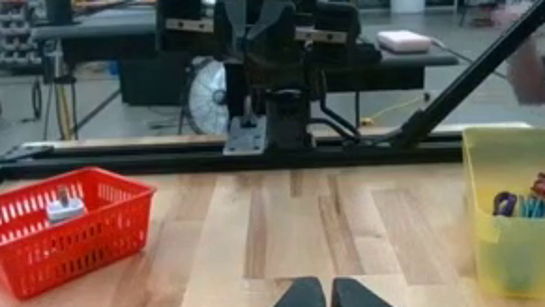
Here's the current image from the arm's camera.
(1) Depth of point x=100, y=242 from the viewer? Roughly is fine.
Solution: roughly 0.49 m
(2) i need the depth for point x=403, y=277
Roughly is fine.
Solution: roughly 0.47 m
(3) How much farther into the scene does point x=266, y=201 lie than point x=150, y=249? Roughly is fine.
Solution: roughly 0.08 m
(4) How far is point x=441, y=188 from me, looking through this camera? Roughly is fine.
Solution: roughly 0.62 m
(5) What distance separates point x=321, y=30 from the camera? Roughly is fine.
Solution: roughly 0.58 m
